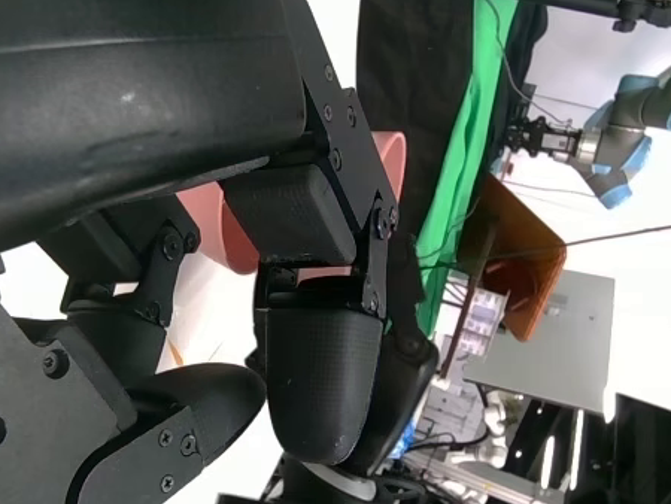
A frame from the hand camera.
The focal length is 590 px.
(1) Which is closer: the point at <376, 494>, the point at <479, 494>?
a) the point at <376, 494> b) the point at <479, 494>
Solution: a) the point at <376, 494>
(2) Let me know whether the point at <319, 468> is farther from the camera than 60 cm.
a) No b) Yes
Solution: a) No
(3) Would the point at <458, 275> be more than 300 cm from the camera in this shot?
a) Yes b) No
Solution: b) No
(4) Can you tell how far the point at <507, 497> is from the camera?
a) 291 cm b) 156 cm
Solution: a) 291 cm
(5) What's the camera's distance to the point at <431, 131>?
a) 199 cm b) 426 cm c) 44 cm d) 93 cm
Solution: d) 93 cm
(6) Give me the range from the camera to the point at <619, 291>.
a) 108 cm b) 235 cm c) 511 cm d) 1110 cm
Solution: b) 235 cm
